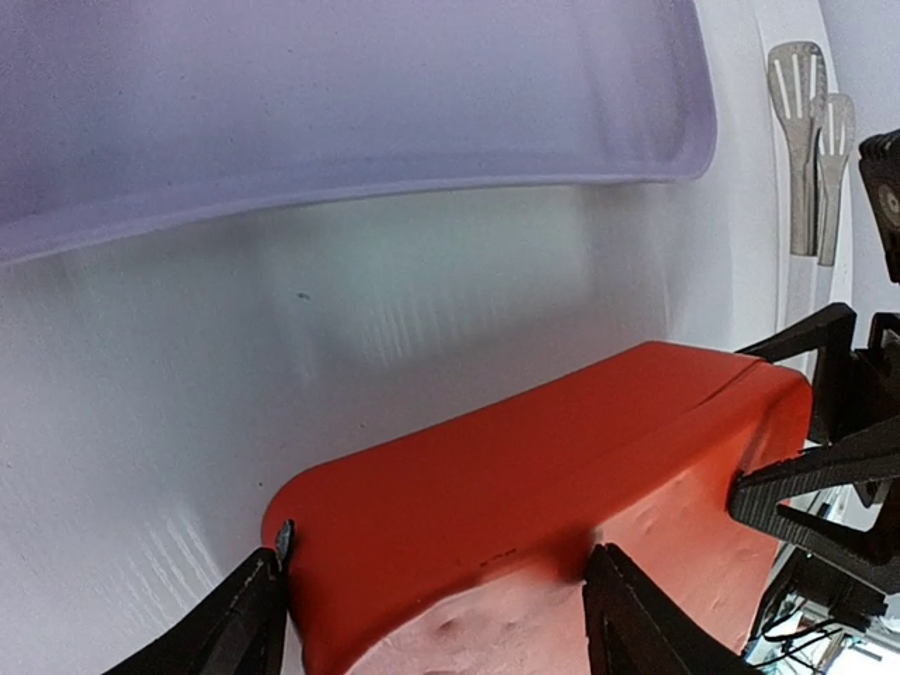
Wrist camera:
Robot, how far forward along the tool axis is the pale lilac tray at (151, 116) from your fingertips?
Approx. 3.9 centimetres.
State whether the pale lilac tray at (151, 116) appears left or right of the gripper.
Left.
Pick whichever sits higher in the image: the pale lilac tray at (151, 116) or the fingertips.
The pale lilac tray at (151, 116).
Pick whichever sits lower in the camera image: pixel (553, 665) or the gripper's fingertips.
Pixel (553, 665).
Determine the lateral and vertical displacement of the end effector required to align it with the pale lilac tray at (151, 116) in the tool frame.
6.5 centimetres to the left and 9.4 centimetres up.
